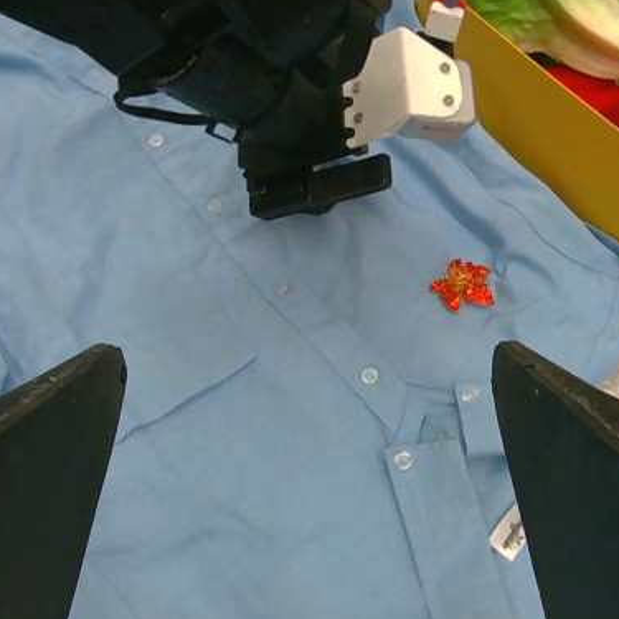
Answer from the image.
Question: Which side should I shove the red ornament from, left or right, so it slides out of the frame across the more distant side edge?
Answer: Right

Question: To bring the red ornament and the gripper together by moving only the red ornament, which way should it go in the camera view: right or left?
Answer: Left

